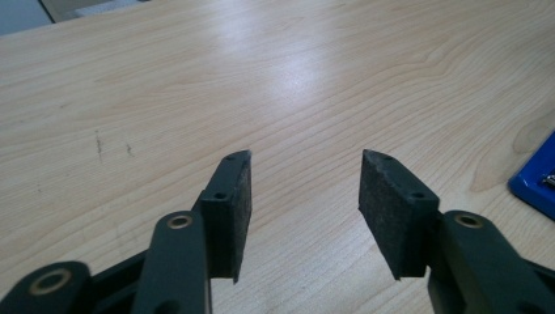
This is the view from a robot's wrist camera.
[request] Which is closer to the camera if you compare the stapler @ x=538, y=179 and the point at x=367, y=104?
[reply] The stapler @ x=538, y=179.
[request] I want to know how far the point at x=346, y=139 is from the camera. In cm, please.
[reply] 22.1 cm.
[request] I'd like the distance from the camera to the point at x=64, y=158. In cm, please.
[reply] 21.8 cm.
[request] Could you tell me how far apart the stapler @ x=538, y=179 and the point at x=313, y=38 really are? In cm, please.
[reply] 24.7 cm.
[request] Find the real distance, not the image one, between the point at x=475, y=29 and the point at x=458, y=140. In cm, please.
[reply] 20.1 cm.
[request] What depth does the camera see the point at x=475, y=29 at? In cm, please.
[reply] 33.0 cm.
